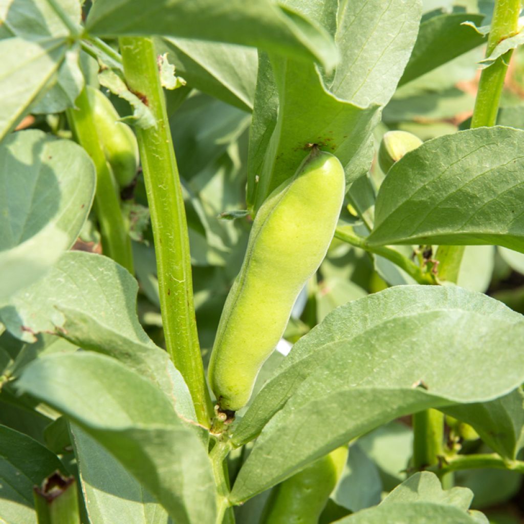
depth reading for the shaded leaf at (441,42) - 19 inches.
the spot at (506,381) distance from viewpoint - 12 inches.
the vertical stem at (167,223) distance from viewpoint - 14 inches.
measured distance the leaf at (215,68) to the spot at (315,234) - 6 inches.
